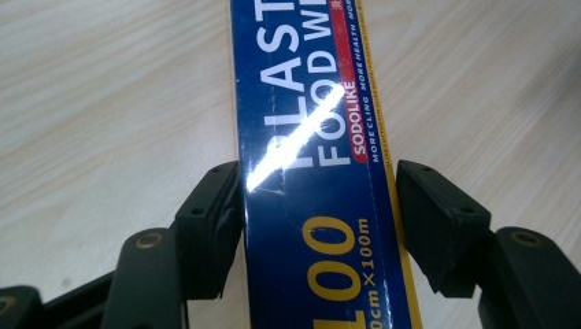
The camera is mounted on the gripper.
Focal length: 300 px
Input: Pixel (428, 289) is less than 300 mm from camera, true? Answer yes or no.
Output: yes
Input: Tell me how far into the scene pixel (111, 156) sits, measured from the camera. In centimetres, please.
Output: roughly 13.0 cm
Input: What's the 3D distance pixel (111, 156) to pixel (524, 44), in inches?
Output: roughly 10.1 in
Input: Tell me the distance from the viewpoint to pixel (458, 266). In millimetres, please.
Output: roughly 69 mm
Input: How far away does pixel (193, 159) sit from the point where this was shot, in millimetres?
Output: roughly 137 mm
